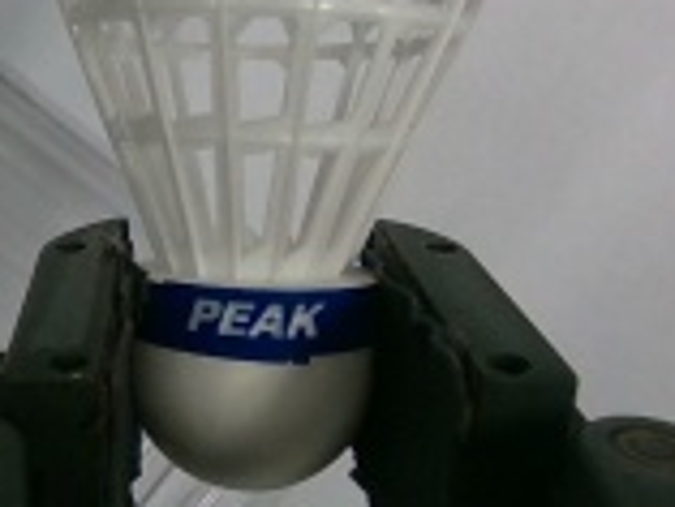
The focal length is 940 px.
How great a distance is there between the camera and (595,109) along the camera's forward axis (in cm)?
27.5

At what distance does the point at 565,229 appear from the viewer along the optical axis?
0.274 m

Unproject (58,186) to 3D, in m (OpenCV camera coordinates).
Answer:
(-0.074, -0.018, 0.238)

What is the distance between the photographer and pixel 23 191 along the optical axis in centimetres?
23.5

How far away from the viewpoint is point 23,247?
235mm

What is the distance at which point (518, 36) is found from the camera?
0.884 feet

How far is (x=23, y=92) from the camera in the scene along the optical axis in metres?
0.236

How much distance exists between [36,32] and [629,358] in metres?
0.186

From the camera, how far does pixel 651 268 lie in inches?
11.04

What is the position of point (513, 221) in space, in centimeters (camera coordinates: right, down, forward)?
(4.7, -0.9, 27.0)

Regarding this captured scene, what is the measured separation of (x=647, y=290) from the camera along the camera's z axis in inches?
11.04
